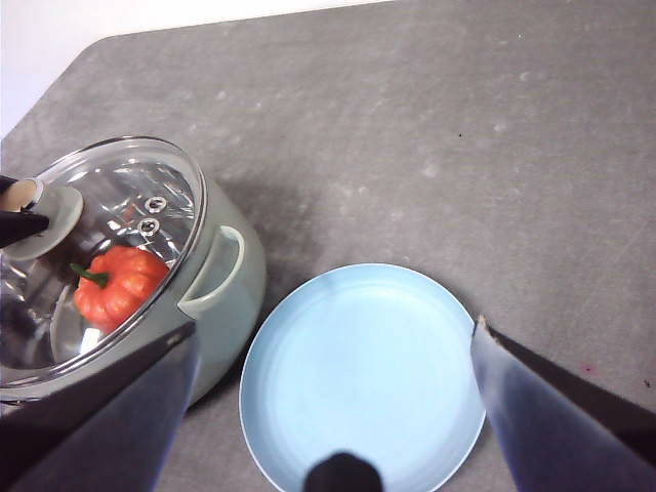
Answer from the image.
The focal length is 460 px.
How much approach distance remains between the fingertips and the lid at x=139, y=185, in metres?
0.325
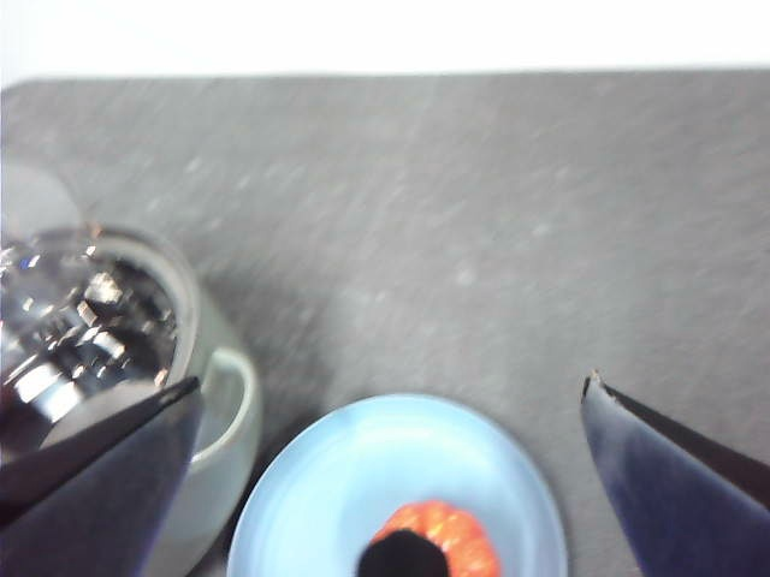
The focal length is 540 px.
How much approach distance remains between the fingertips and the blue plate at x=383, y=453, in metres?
0.195
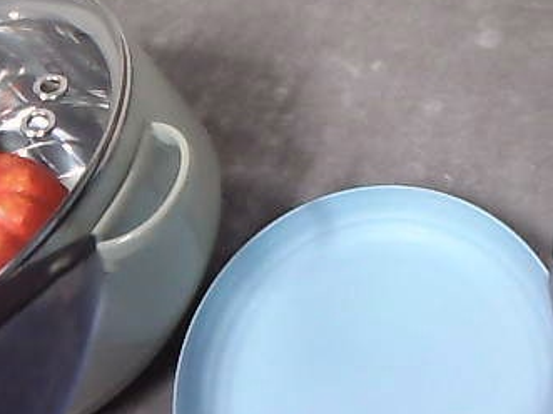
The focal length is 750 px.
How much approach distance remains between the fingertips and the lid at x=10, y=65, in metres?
0.328
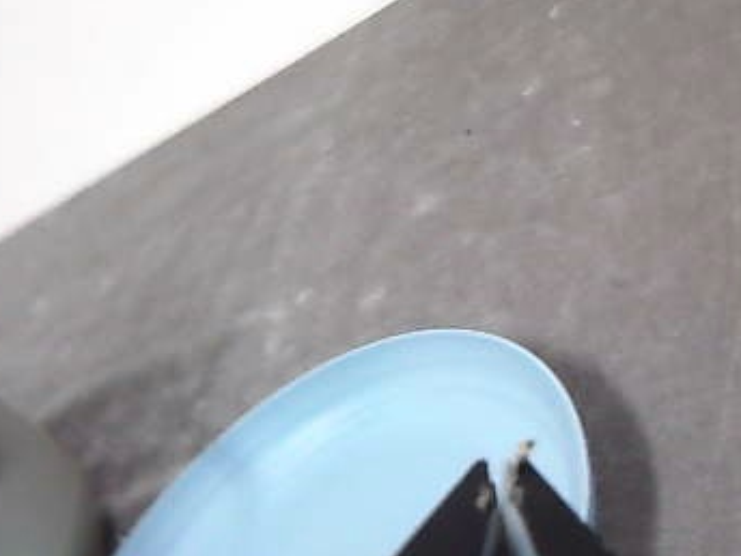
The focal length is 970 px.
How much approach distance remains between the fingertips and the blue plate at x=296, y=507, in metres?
0.182
